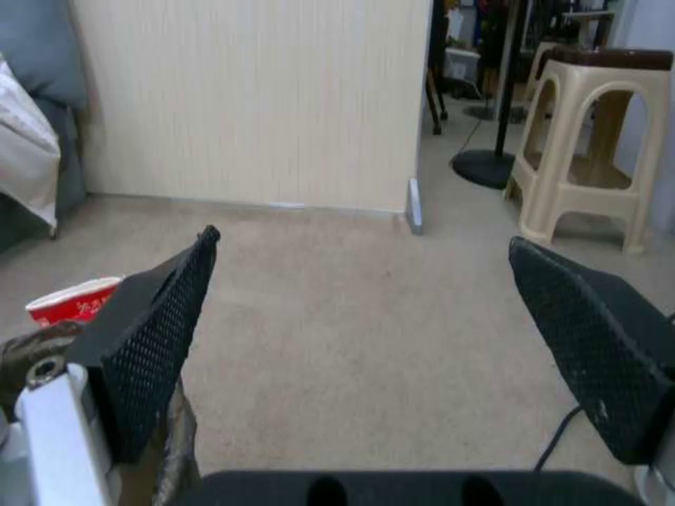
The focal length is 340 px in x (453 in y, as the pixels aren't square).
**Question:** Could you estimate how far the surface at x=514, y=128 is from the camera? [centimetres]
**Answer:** 231.2 cm

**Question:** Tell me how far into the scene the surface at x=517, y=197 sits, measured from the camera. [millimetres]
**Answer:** 1364 mm

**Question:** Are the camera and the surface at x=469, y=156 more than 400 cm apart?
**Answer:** no

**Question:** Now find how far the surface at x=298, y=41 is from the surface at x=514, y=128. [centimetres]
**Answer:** 182.3 cm

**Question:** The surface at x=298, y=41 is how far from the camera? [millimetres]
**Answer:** 1048 mm

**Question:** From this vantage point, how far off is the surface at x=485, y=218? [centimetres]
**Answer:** 122.8 cm

